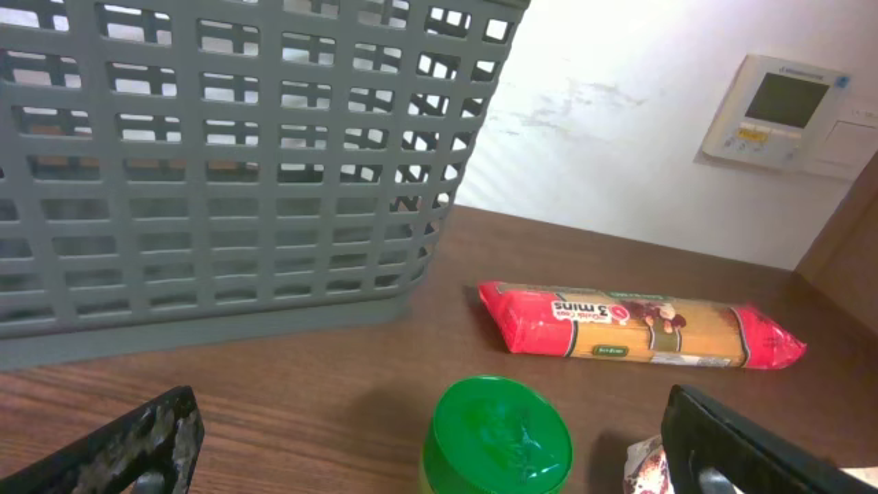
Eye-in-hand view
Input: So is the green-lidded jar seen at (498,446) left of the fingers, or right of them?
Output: Right
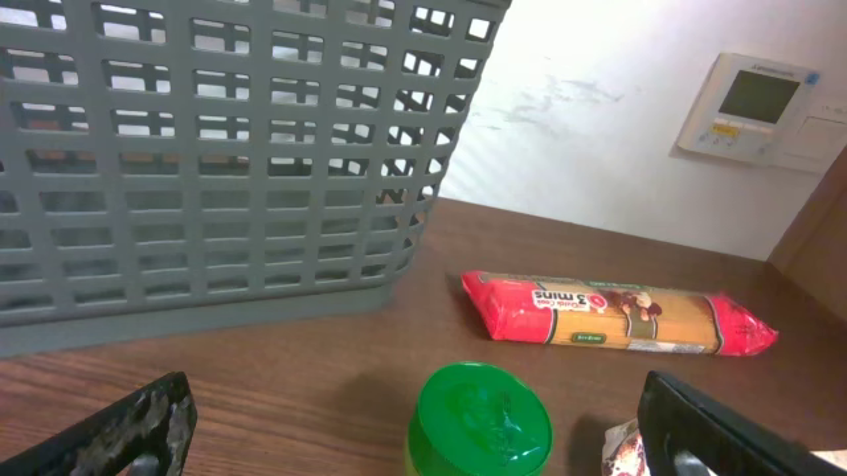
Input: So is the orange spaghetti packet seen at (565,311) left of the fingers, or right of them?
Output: Right
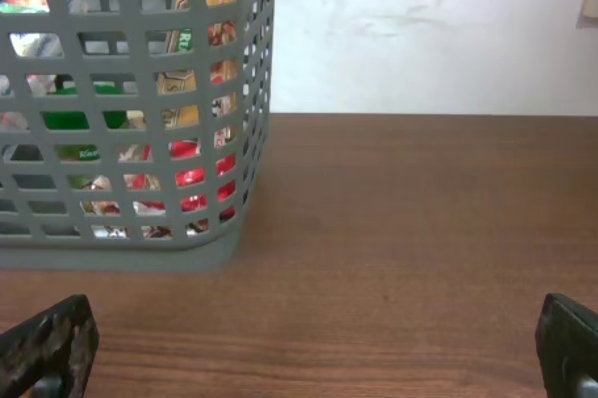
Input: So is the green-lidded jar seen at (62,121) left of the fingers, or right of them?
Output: Left
